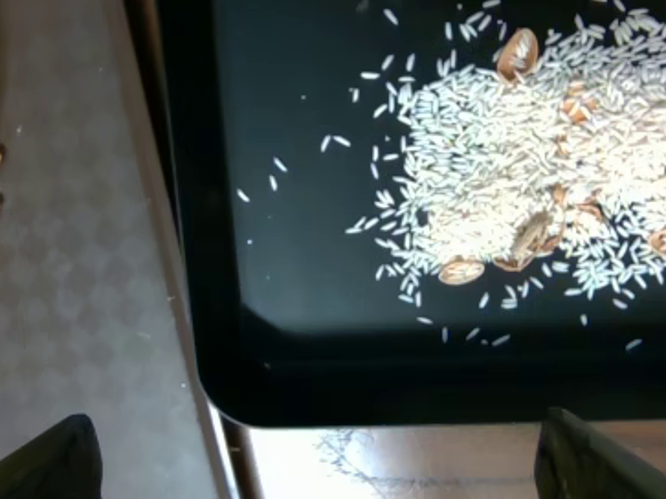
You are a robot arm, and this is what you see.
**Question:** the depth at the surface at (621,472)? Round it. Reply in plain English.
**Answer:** Estimated at 0.07m.

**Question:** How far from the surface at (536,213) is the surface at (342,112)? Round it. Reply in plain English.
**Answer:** Roughly 0.09m in a straight line.

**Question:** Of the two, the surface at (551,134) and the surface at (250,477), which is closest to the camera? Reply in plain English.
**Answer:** The surface at (551,134).

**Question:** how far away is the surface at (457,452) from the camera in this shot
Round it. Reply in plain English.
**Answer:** The surface at (457,452) sits about 0.27m away.

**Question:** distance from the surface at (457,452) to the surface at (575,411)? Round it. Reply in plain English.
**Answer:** Approximately 0.06m.

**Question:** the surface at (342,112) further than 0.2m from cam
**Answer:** Yes.

